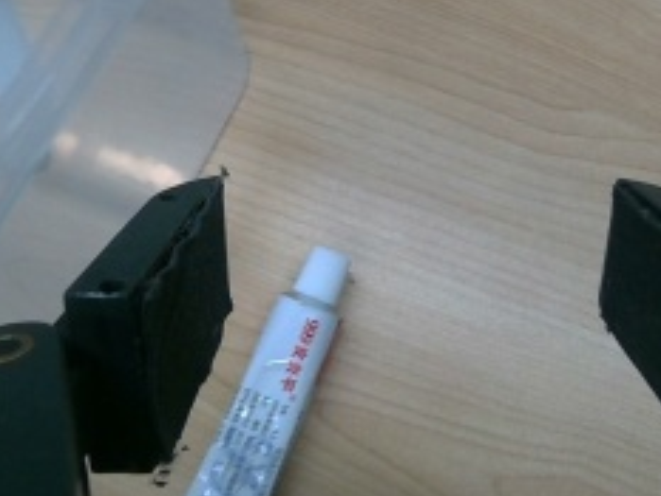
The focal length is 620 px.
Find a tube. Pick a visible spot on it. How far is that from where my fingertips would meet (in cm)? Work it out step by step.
Where the fingertips would meet: pixel (410, 214), depth ≈ 11.2 cm
Tube: pixel (262, 403), depth ≈ 18.0 cm
Ahead = object depth − fingertip depth = 18.0 − 11.2 = 6.8 cm
Right of the fingertips ≈ -3.8 cm
Down from the fingertips ≈ 5.9 cm
Distance = √(ahead² + right² + down²) = √(6.8² + (-3.8)² + 5.9²) = 9.8 cm
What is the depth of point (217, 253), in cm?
9.3
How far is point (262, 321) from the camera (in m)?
0.20
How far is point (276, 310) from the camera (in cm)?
19.1
